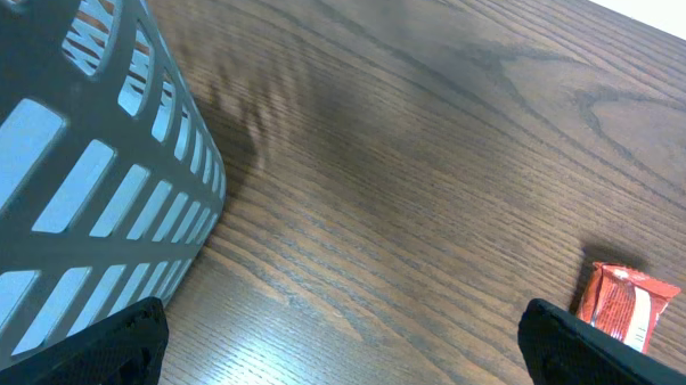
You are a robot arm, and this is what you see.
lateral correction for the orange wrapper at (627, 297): right
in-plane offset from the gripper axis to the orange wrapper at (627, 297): 19 centimeters right / 10 centimeters down
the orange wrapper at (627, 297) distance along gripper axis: 12 centimeters
